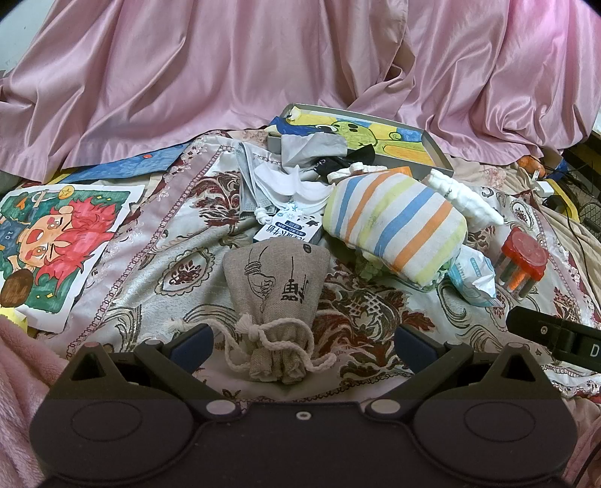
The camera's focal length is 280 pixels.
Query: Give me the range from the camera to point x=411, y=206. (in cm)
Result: ~25.6 centimetres
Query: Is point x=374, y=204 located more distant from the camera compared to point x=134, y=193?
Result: no
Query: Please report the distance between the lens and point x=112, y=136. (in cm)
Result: ~40.9 centimetres
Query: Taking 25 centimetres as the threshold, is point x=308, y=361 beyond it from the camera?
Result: no
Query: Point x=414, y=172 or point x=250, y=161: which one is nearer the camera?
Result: point x=250, y=161
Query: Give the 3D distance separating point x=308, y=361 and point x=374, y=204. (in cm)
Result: ~15.9 centimetres
